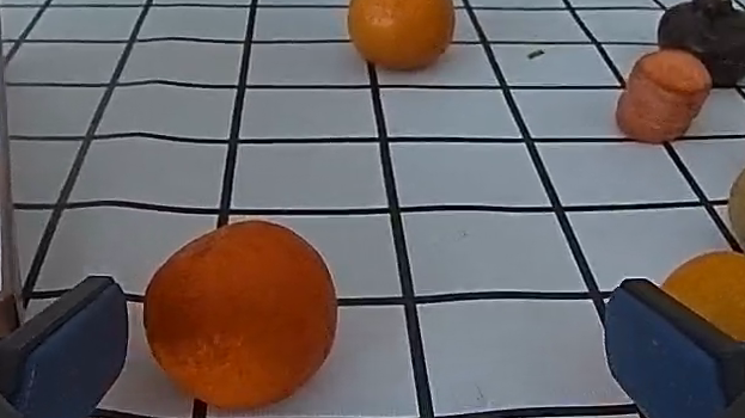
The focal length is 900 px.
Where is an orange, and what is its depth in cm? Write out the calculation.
Location: (239, 313)
Edges: (156, 361), (330, 274)
Size in the image = sqrt((330 - 156)^2 + (361 - 274)^2) = 195 px
Physical size ≈ 3.9 cm
Distance from the camera = focal length * physical size / size in the image = 900 * 3.9 / 195 = 18.0 cm
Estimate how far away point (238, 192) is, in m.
0.256
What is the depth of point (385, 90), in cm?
32.0
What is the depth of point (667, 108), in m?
0.282
